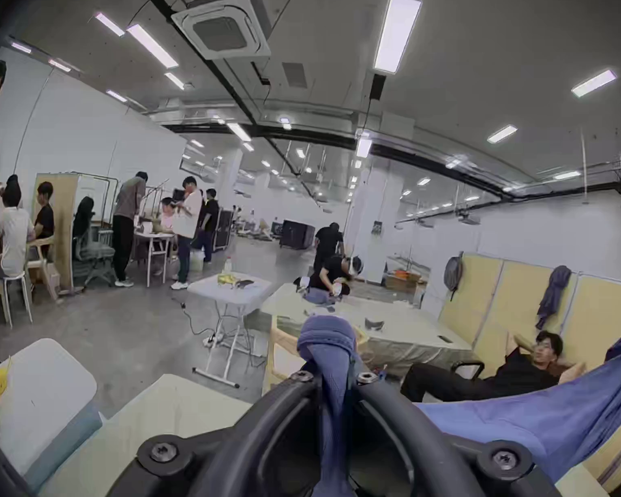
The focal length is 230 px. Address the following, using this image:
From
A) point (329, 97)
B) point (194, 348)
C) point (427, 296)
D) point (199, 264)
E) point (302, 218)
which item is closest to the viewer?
point (194, 348)

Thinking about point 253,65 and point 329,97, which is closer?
point 253,65

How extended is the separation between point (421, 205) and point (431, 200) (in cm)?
43.9

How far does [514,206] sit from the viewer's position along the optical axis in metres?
5.897

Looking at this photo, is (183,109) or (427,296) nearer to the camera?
(427,296)

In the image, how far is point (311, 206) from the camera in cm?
784.5

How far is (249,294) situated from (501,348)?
7.341 ft

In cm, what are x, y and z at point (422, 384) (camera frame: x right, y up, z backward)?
(67.7, -84.7, -114.8)

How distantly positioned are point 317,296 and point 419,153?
559.3 cm

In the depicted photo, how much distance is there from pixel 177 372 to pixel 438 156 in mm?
7447

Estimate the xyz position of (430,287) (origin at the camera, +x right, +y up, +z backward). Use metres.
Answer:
(2.012, -0.651, -3.483)

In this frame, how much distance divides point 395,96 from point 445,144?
241.3 centimetres

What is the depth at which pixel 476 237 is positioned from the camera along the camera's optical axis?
2613mm

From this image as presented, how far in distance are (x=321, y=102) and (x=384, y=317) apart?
21.863ft

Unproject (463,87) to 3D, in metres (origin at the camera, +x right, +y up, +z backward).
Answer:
(3.301, 3.785, -3.631)

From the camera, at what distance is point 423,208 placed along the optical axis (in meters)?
7.301

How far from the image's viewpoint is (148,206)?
4111mm

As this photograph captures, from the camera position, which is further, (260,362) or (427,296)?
(427,296)

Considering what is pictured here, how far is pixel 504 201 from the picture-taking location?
18.001 ft

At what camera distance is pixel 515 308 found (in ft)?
4.840

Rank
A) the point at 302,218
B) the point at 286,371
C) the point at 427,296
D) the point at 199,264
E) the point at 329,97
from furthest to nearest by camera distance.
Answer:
the point at 302,218 > the point at 329,97 > the point at 199,264 > the point at 427,296 > the point at 286,371

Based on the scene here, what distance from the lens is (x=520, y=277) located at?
152.9cm

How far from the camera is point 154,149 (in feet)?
15.152
